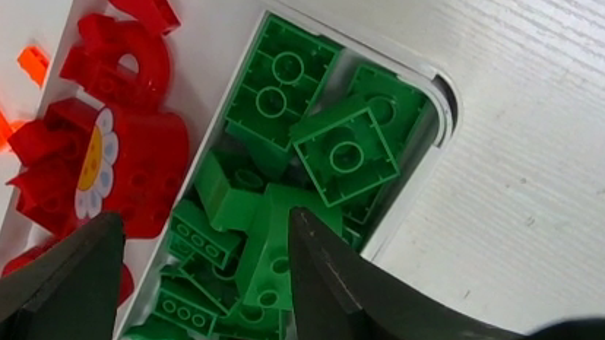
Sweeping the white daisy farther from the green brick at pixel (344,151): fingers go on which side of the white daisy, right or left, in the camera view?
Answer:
right
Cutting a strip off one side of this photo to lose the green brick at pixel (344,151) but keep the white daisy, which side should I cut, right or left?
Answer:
right
